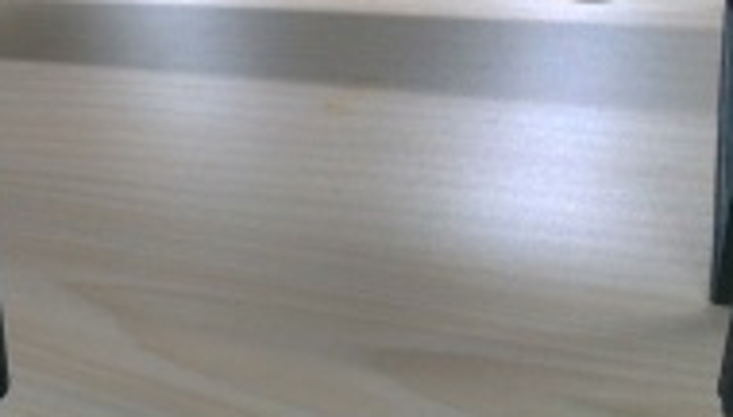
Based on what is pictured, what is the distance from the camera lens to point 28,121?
360mm

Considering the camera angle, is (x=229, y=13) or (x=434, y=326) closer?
(x=434, y=326)

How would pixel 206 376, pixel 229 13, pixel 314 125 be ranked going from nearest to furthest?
pixel 206 376 < pixel 314 125 < pixel 229 13

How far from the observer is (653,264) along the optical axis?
0.841ft

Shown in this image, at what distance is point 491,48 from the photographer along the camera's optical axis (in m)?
0.399

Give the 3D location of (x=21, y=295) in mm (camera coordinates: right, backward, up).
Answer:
(-108, -254, -27)

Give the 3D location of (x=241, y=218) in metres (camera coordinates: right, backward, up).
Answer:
(-0.044, -0.288, -0.003)

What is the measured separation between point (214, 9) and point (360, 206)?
227mm

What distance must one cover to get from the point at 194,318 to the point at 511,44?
22.6 centimetres

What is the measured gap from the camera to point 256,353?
9.06 inches

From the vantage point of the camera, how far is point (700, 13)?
1.367ft

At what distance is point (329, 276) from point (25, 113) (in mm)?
192

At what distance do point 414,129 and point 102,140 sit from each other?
129 mm

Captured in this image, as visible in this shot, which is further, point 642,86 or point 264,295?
point 642,86

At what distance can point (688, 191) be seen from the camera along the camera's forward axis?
0.949 feet

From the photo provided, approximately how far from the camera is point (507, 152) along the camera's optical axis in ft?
1.040

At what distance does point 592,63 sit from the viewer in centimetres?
37.7

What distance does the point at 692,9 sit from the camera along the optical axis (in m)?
0.421

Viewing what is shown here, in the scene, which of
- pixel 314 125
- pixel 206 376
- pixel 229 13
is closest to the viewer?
pixel 206 376

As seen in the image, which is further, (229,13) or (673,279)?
(229,13)

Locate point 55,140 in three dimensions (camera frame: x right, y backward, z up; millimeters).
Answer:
(-132, -344, 29)

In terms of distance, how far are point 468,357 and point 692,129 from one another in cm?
15.2

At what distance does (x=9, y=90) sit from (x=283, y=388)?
0.253 m
